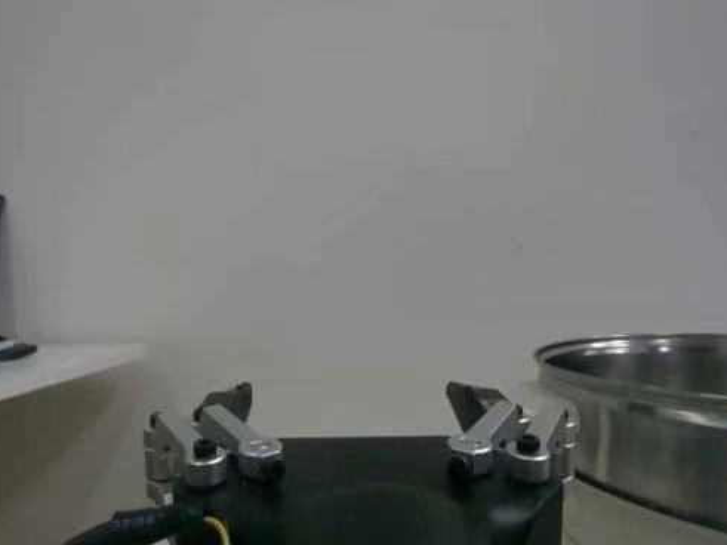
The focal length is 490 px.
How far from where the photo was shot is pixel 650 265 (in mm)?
674

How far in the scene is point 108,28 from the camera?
0.71 meters

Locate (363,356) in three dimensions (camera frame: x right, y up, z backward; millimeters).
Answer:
(-1, -118, -692)

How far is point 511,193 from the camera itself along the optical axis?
68.1cm

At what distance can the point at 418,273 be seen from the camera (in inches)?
27.07

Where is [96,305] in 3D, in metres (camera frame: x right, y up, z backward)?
(-0.408, -0.051, -0.712)

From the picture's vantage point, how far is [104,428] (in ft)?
2.33

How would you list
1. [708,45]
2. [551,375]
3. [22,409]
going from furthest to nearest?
[22,409], [708,45], [551,375]

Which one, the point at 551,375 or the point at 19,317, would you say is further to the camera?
the point at 19,317

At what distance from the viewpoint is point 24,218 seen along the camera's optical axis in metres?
0.72

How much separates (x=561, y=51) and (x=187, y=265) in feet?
1.98

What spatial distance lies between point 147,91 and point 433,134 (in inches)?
16.90

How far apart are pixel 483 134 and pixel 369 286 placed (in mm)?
262

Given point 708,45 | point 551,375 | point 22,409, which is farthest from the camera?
point 22,409

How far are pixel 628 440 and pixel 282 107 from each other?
59.0 cm

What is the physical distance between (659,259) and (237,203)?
0.58 metres

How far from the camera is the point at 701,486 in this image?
27.5cm

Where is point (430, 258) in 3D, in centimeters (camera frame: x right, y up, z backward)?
(9.1, 1.9, -68.7)

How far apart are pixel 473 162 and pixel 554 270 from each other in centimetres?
18.4

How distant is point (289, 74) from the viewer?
0.70 meters

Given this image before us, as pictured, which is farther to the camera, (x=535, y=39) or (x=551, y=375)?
(x=535, y=39)

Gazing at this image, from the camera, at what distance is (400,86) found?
2.259 ft

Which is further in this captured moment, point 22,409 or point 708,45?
point 22,409
